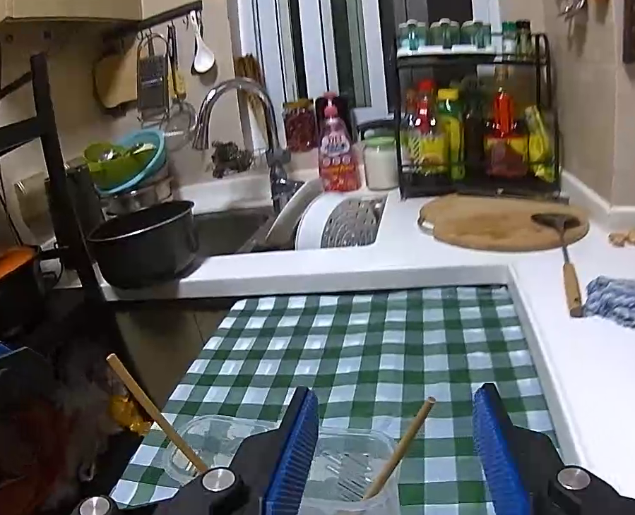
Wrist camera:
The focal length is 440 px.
Q1. Does the point at (x=270, y=490) fall at a range of less than 20 cm from the camera?
A1. Yes

Q2. distance camera the point at (x=561, y=293)
Round it.
A2. I'd say 54 cm.

Q3. Which lies at a shorter distance from the camera: the point at (x=150, y=374) or the point at (x=169, y=41)?
A3. The point at (x=150, y=374), it seems.

